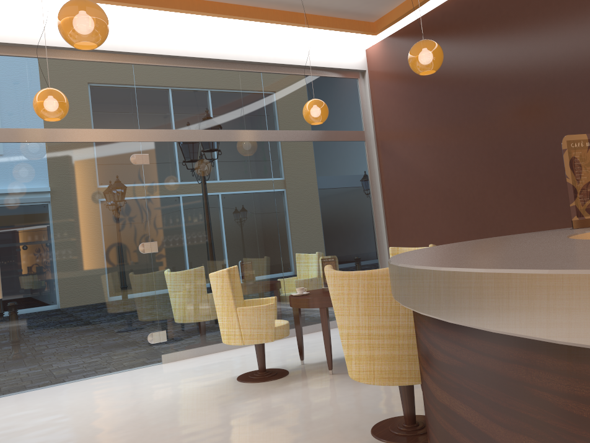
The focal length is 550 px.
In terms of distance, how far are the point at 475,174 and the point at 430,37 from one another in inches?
71.6

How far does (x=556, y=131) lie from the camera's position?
5.26 meters

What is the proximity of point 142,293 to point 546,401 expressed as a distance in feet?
18.5

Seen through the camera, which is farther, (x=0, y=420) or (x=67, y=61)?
(x=67, y=61)

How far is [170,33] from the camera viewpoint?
640 cm

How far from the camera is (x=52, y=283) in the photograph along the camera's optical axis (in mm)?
5628

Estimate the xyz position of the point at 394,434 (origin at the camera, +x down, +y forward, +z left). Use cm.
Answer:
(123, 320, -58)

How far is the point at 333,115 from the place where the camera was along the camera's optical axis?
7.56 m

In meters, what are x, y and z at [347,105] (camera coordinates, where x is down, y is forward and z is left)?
(-1.62, 7.70, -0.74)

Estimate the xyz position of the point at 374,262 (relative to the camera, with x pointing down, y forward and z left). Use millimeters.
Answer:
(566, 7686, -1103)

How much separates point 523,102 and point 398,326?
364 centimetres

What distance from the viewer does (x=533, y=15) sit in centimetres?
539

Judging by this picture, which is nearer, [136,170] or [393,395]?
[393,395]

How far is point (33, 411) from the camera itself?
15.3ft

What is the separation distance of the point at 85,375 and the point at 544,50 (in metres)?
5.62

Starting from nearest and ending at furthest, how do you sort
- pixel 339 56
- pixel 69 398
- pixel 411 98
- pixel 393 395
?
pixel 393 395 < pixel 69 398 < pixel 411 98 < pixel 339 56

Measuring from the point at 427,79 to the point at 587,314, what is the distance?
21.5 ft

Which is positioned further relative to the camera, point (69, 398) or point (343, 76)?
point (343, 76)

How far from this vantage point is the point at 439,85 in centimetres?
666

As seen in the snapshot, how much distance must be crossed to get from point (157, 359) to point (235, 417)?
2476 mm

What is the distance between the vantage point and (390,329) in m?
2.95

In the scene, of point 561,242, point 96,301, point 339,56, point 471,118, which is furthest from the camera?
point 339,56

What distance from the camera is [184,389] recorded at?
4.83m
